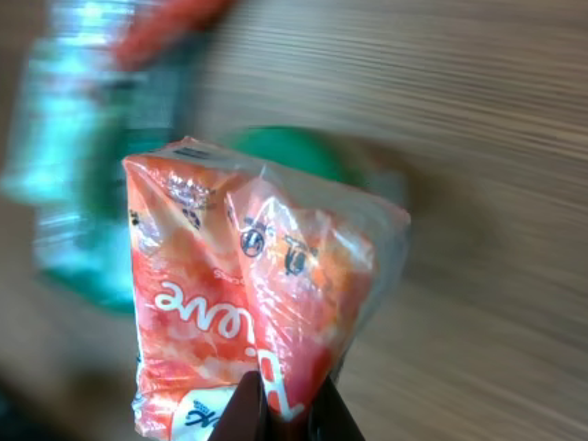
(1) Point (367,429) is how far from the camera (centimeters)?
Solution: approximately 26.3 cm
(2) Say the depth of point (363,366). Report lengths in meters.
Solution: approximately 0.259 m
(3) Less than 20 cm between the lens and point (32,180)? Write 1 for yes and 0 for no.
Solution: 0
